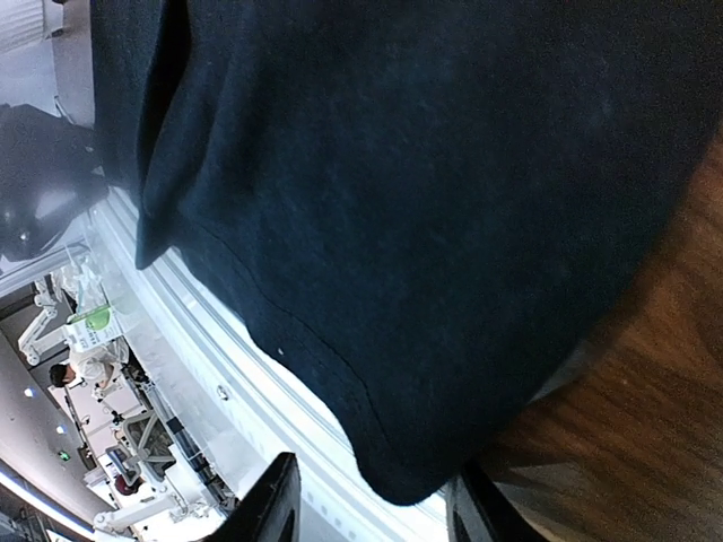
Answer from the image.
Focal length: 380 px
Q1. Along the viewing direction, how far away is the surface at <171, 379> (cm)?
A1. 39.5 cm

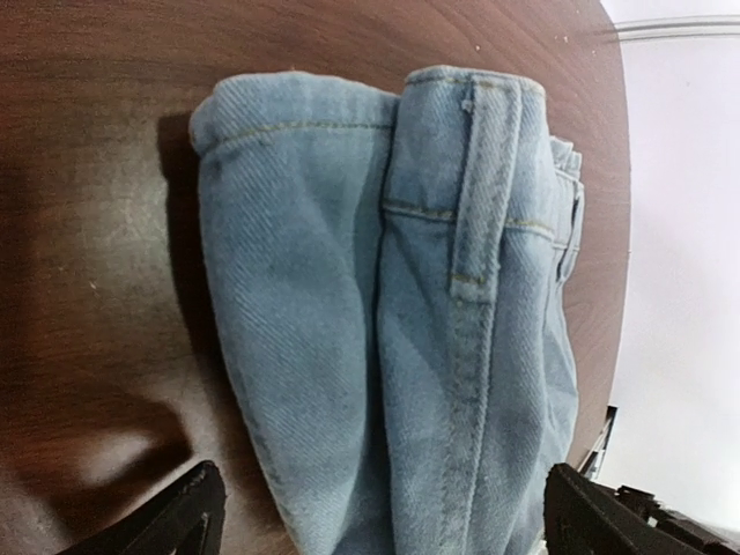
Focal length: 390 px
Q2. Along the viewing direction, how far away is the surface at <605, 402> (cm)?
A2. 55.9 cm

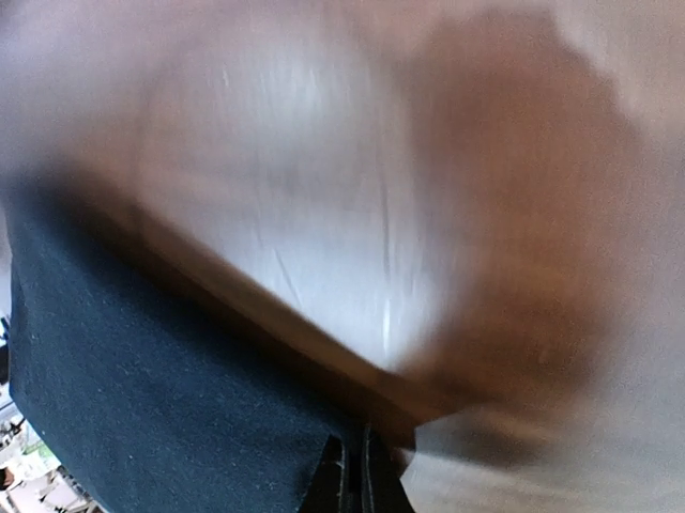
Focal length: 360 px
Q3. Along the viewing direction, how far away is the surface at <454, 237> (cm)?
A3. 7.0 cm

